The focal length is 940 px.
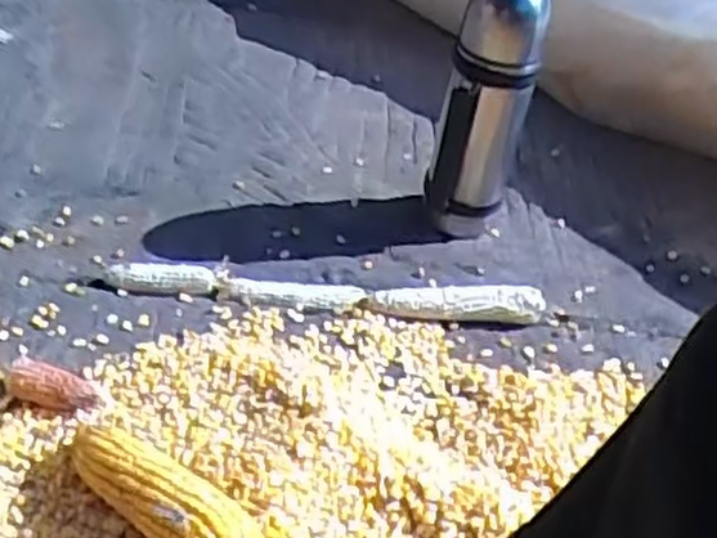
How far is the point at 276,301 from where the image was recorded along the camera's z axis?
39.86 inches

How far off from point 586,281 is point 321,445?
47.6cm

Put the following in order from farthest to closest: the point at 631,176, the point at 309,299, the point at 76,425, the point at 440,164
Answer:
the point at 631,176
the point at 440,164
the point at 309,299
the point at 76,425

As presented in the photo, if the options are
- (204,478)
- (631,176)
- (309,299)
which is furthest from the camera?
(631,176)

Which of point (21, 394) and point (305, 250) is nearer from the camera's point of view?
point (21, 394)

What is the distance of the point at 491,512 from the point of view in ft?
2.489

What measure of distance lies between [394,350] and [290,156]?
1.085 ft

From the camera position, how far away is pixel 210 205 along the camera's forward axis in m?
1.114

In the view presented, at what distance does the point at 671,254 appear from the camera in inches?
47.13

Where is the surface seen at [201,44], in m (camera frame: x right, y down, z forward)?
(-0.229, -0.328, 1.368)

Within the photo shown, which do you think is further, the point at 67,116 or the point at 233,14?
the point at 233,14

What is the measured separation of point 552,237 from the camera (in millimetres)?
1170

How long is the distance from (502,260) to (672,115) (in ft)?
1.329

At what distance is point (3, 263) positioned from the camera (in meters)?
1.005

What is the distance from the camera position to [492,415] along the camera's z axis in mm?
929

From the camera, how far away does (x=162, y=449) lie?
0.800 meters

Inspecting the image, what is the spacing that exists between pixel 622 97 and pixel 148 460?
0.886 meters

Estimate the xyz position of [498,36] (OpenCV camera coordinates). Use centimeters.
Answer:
(15.3, -25.4, 103.7)

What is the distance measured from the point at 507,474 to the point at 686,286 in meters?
0.429

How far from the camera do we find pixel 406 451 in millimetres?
831

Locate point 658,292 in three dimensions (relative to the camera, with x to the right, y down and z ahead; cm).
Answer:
(36.2, 2.9, 115.2)

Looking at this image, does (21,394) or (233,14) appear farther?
(233,14)

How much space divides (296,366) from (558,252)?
40.0 cm
